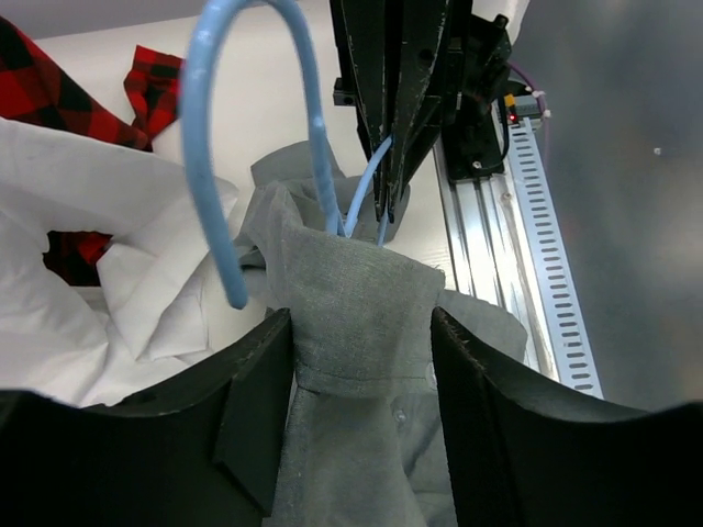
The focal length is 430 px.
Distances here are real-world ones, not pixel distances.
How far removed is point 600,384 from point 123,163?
1.658 feet

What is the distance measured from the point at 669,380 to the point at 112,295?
2.006 ft

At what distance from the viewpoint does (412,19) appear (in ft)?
0.657

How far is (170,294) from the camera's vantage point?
1.525 ft

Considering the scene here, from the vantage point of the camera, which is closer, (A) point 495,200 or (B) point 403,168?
(B) point 403,168

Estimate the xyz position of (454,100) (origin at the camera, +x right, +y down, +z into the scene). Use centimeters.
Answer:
(5.8, -9.7, 25.4)

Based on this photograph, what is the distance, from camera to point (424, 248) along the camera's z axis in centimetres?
51.4

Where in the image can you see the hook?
(197, 133)

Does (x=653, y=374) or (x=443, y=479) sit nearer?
(x=443, y=479)

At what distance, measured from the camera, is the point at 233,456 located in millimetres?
82

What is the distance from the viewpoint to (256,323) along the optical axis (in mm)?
502

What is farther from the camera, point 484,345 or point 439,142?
point 439,142

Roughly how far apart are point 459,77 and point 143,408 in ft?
0.784

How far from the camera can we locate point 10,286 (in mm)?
339

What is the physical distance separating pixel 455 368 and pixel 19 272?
0.385 metres

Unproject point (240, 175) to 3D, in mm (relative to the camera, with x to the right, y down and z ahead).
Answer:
(-157, -119, 573)

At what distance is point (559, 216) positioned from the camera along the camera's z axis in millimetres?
510

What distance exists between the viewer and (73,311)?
0.409 m
